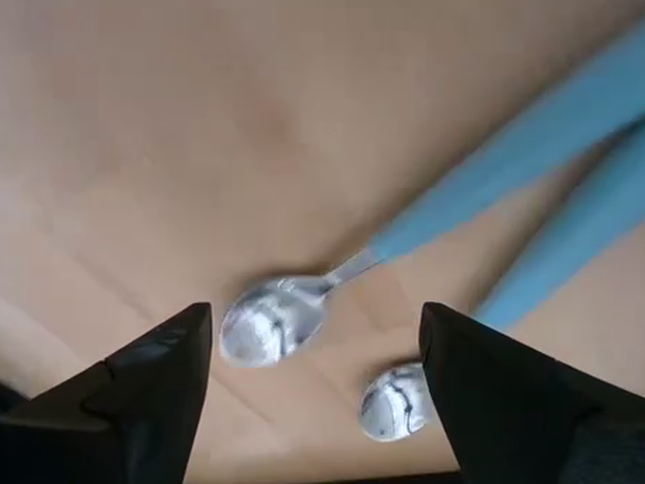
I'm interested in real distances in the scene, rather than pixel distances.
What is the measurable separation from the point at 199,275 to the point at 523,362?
4.33 inches

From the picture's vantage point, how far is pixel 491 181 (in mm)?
115

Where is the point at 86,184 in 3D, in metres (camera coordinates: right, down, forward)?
(-0.073, -0.018, 0.134)

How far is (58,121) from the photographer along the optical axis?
0.394 ft

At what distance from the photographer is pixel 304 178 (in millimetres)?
124

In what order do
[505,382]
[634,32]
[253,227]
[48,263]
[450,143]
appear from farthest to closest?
[48,263]
[253,227]
[450,143]
[634,32]
[505,382]

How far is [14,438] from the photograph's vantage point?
0.034 meters

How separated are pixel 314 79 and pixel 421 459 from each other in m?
0.187

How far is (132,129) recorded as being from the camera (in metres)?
0.120

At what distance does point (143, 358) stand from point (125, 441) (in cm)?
2.8

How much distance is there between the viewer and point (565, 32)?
0.094 metres

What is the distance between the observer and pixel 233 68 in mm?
106

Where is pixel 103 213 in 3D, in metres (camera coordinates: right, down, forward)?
(-0.071, -0.009, 0.141)

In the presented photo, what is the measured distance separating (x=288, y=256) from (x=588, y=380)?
91 mm

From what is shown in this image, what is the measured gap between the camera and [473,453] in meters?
0.078

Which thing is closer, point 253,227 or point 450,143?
point 450,143

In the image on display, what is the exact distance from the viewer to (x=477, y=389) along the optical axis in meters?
0.075

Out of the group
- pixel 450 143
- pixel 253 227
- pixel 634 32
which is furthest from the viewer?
pixel 253 227

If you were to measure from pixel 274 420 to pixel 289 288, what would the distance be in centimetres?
10.0

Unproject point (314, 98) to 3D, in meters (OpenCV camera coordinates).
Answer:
(-0.002, -0.034, 0.109)

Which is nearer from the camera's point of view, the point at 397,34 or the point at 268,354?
the point at 397,34

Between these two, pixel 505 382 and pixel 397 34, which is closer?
pixel 505 382

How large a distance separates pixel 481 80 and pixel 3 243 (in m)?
0.166
